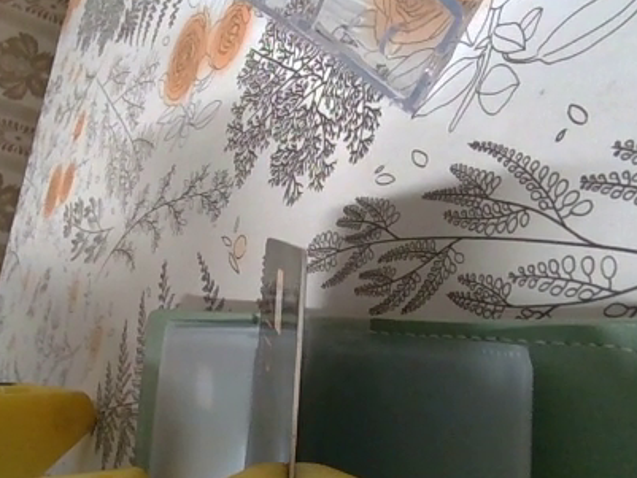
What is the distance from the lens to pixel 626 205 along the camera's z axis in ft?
0.299

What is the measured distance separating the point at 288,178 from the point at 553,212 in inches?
3.28

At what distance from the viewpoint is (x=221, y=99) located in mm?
220

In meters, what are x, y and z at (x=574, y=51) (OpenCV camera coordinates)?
(0.042, -0.031, 0.105)

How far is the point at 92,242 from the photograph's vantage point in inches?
12.36

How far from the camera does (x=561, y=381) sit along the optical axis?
8.7cm

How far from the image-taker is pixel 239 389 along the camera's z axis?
0.481 ft

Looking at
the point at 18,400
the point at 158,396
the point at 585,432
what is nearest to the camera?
the point at 585,432

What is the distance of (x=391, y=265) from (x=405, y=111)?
0.034 m

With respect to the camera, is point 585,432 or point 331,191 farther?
point 331,191

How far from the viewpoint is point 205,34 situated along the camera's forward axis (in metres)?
0.249

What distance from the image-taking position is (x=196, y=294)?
0.200 meters

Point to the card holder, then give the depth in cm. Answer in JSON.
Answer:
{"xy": [596, 434], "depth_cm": 8.1}

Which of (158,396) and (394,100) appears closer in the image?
(394,100)

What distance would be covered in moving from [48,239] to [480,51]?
35.3 cm

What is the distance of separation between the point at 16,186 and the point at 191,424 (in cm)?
53.6

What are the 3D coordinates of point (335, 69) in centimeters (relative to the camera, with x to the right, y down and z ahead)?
(0.4, -4.4, 16.4)

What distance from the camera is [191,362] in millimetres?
168
